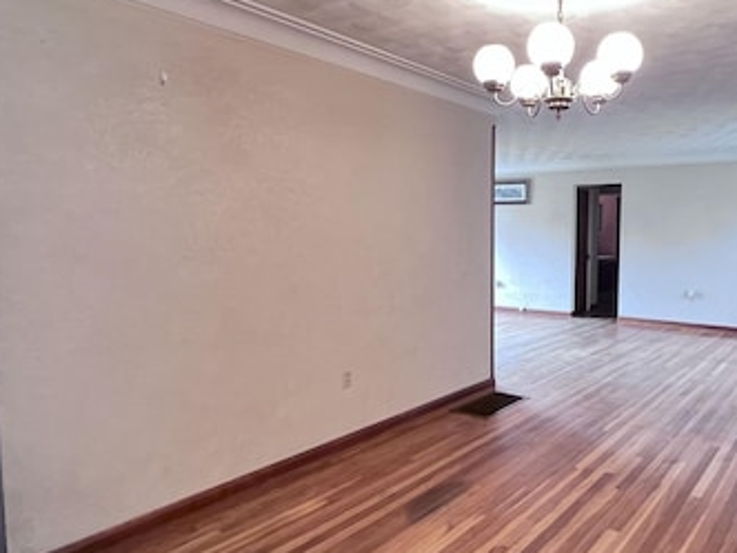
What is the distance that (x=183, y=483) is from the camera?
3.10m

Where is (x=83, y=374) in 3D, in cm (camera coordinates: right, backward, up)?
(-117, -277, -42)

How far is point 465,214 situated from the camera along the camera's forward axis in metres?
4.70

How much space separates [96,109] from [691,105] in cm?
447

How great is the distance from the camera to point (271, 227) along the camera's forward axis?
338 cm

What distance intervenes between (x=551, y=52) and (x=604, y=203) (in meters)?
8.69

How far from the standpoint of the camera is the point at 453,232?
460 cm

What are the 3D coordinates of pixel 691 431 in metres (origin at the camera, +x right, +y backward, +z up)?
(2.32, -3.73, -1.12)

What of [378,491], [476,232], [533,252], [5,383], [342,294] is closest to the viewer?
[5,383]

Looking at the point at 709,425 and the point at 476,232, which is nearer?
the point at 709,425

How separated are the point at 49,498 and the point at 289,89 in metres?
2.26

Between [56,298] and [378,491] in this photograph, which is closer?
[56,298]

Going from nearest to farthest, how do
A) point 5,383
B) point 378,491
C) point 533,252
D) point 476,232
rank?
point 5,383
point 378,491
point 476,232
point 533,252

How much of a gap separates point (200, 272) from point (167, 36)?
1115 mm

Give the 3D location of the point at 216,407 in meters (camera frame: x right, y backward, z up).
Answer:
(-0.73, -3.20, -0.68)

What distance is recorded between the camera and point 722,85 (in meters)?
3.96

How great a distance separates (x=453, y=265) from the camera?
15.2ft

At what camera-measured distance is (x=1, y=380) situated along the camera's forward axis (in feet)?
8.47

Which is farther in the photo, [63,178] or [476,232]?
[476,232]

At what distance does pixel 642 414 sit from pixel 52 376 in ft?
12.4

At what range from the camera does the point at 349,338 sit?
3845 mm

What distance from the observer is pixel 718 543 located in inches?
93.6

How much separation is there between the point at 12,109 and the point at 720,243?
307 inches
